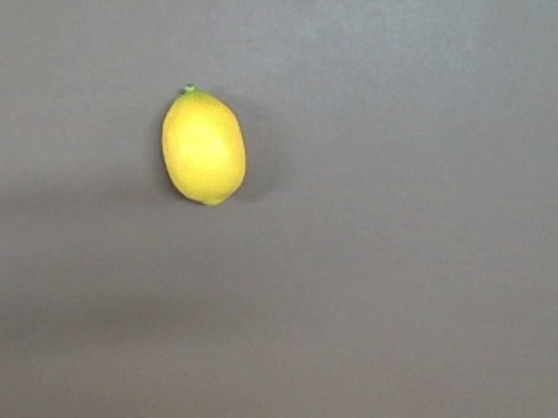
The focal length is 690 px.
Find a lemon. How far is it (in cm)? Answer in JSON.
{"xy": [202, 143], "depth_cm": 51.4}
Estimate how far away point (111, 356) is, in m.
0.623
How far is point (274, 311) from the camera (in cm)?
60.7
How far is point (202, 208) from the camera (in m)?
0.587
